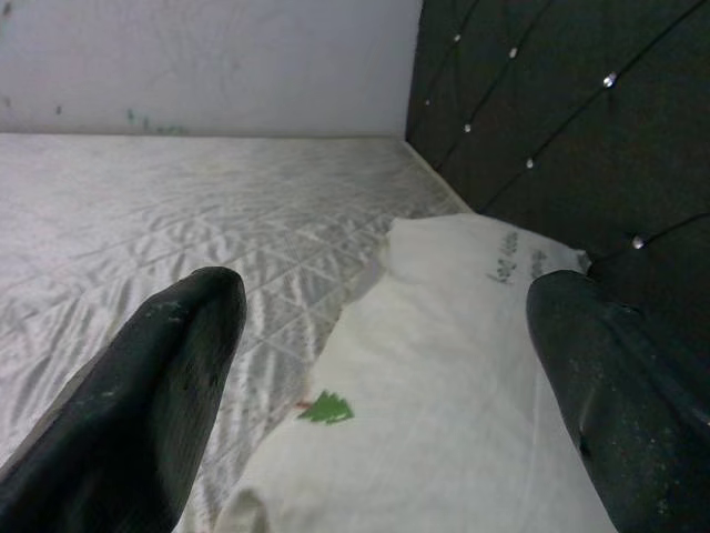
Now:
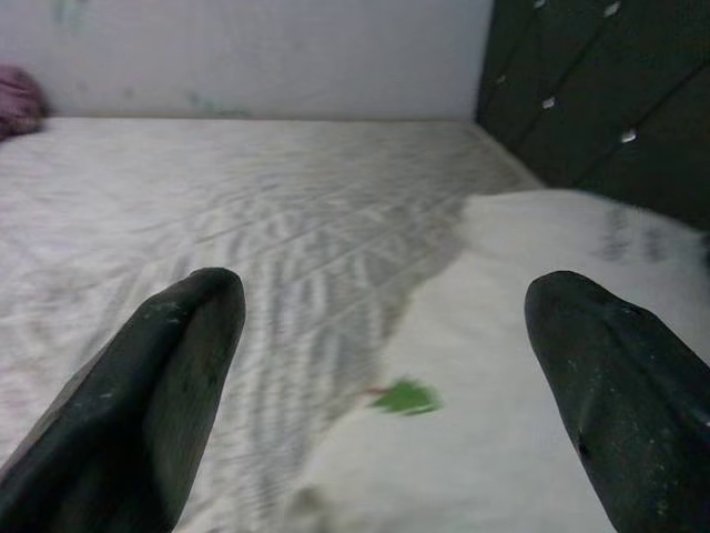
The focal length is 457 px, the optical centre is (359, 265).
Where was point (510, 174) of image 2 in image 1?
[436, 192]
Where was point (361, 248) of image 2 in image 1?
[297, 267]
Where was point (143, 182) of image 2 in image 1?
[80, 205]
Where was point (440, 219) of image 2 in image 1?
[372, 237]
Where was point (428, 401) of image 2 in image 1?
[345, 411]
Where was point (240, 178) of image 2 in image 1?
[179, 199]
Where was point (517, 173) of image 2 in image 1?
[441, 191]
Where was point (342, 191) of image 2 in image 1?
[279, 211]
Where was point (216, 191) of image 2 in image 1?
[156, 213]
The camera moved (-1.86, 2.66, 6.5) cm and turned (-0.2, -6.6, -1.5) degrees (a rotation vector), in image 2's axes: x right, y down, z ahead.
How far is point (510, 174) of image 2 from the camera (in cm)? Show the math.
In image 1: (436, 192)
Lens distortion: small
With the camera's turn undone = (436, 192) rotated by (0.2, 6.6, 1.5) degrees = (493, 191)
Parallax in x = 493 − 510 = -17 px
Pixels from centre = 493 − 359 = 134 px
Depth = (focal length × move right − pixels from centre × move ahead) ÷ parallax = (457 × (-1.86) − 134 × 6.5) ÷ (-17) = (-850.02 − 871) ÷ (-17) = -1721.02 ÷ (-17) = 101.2 cm
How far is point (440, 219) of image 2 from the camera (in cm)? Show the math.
In image 1: (372, 237)
Lens distortion: small
With the camera's turn undone = (372, 237) rotated by (0.2, 6.6, 1.5) degrees = (426, 236)
Parallax in y = 236 − 219 = 17 px
Pixels from centre = 236 − 265 = -29 px
Depth = (focal length × move down − pixels from centre × move ahead) ÷ parallax = (457 × 2.66 − (-29) × 6.5) ÷ 17 = (1215.62 − (-188.5)) ÷ 17 = 1404.12 ÷ 17 = 82.6 cm
